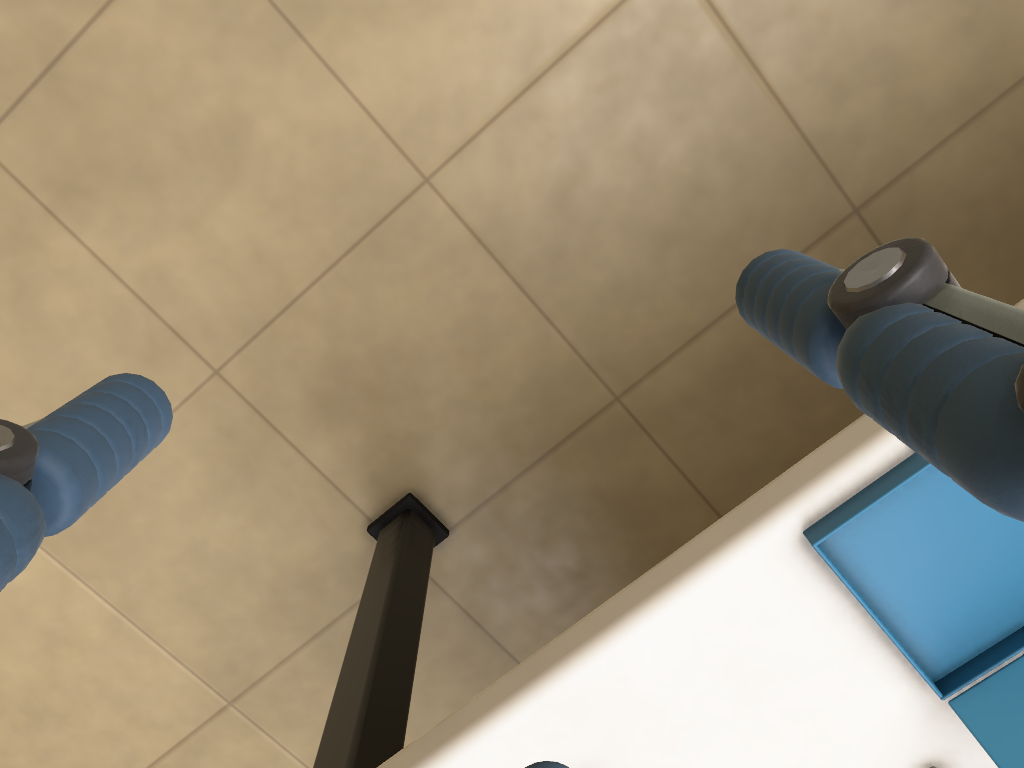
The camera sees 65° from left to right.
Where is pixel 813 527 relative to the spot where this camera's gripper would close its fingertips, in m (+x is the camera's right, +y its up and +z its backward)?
(0.199, -0.065, -0.348)

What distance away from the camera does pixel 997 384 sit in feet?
0.25

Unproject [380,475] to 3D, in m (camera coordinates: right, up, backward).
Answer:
(-0.216, -0.150, -1.312)

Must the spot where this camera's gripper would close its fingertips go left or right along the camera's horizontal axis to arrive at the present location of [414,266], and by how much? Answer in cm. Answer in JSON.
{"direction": "left", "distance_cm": 14.1}

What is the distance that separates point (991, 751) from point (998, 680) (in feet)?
0.15

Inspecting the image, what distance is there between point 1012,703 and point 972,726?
0.096 feet

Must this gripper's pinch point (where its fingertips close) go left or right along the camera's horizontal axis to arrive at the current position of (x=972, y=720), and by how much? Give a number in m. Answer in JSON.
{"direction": "right", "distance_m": 0.309}

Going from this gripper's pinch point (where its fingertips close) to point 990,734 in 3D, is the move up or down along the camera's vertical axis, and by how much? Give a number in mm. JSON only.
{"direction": "down", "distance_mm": 200}

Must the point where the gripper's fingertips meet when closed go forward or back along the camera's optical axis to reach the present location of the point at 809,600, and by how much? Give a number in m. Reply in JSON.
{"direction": "forward", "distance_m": 0.370}

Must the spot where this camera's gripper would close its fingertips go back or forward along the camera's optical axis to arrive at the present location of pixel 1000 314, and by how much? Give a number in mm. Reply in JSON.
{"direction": "back", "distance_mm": 75}

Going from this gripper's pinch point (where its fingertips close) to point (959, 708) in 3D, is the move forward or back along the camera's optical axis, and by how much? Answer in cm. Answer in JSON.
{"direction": "forward", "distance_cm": 36.8}

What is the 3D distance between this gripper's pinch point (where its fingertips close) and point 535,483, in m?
1.17

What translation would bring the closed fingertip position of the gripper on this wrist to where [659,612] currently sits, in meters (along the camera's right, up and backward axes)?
(0.105, -0.127, -0.373)

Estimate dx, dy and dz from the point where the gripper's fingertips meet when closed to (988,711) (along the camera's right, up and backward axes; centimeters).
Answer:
(31.7, -18.8, -35.9)

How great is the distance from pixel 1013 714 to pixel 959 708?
0.03 meters

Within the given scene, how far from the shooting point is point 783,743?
1.882ft

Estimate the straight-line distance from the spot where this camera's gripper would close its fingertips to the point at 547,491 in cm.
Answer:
117.3

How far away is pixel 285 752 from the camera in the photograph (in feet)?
4.90

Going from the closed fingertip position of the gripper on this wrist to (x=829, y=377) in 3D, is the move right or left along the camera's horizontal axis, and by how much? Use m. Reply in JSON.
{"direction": "right", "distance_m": 0.051}

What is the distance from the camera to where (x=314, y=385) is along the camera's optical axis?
1.26m
